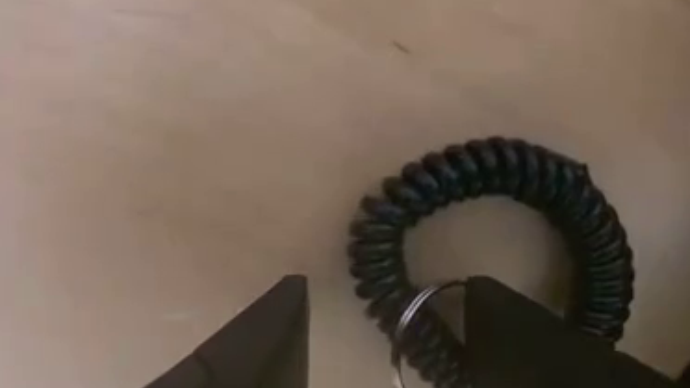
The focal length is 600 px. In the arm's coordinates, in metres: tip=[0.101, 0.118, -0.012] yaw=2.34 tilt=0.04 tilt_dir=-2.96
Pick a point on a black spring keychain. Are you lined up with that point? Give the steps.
Black spring keychain: pixel (494, 264)
Where the gripper would land: (393, 302)
Offset right in the picture: about 0.018 m
Offset up in the picture: about 0.006 m
Picture right, in the arm's axes = (cos(yaw), sin(yaw)) = (cos(2.34), sin(2.34)) = (-0.696, 0.718)
Picture up, in the arm's axes = (-sin(yaw), cos(yaw)) = (-0.718, -0.696)
Move = offset right * picture right + offset up * picture up = 0.018 * (-0.696, 0.718) + 0.006 * (-0.718, -0.696) = (-0.017, 0.009) m
Target = tip + move = (0.101, 0.118) + (-0.017, 0.009) = (0.084, 0.127) m
Distance to move = sqrt((-0.017)^2 + 0.009^2) = 0.019 m
Lined up (within 0.02 m)? 0.019 < 0.02, so yes
